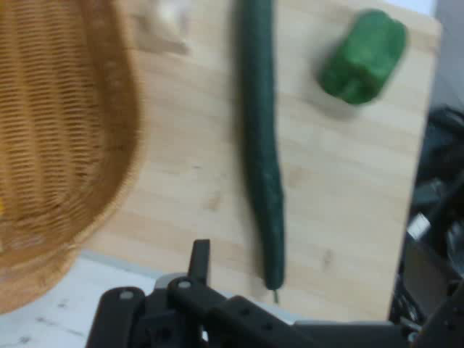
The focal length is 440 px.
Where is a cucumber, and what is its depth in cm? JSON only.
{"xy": [257, 50], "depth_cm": 42.4}
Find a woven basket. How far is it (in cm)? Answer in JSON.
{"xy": [71, 139], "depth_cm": 41.1}
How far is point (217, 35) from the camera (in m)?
0.46
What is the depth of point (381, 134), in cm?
46.6
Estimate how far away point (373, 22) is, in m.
0.41
